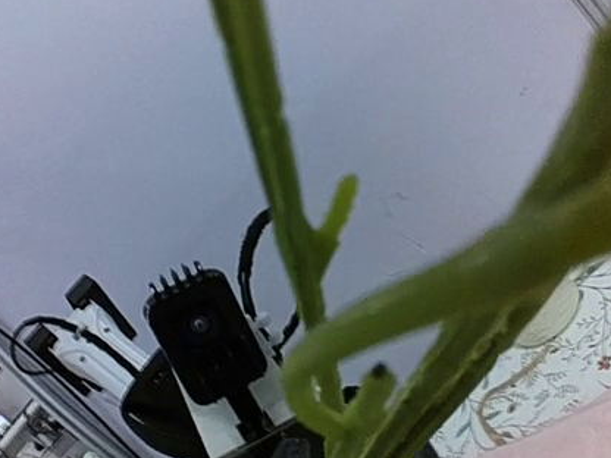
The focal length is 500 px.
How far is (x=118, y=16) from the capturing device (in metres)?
0.622

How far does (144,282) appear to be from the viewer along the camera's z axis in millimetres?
682

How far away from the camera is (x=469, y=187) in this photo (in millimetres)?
690

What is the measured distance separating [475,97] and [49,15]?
629 millimetres

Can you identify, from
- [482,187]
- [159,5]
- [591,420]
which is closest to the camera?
[591,420]

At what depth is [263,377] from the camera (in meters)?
0.206

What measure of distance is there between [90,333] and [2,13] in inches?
20.64

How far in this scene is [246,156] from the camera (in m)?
0.663

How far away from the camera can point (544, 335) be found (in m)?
0.513

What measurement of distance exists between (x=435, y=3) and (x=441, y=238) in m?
0.339

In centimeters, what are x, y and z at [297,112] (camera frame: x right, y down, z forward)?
(-1.2, -15.6, 65.7)

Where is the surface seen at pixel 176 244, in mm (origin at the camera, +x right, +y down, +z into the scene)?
(-177, 22, 676)

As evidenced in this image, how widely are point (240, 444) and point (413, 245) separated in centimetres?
52.8

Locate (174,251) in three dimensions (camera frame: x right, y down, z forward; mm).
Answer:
(-182, 32, 677)

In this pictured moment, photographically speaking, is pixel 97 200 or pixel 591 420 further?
pixel 97 200

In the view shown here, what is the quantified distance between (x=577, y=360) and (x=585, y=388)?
4.3 cm

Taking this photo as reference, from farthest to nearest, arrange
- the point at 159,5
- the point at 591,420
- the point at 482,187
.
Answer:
the point at 482,187 → the point at 159,5 → the point at 591,420

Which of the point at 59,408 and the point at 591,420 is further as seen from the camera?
the point at 59,408

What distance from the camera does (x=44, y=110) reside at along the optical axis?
63.5cm

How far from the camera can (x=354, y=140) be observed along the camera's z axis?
0.669 metres

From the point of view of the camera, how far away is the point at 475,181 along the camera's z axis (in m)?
0.688

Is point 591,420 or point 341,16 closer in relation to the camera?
point 591,420

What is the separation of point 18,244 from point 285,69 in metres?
0.465
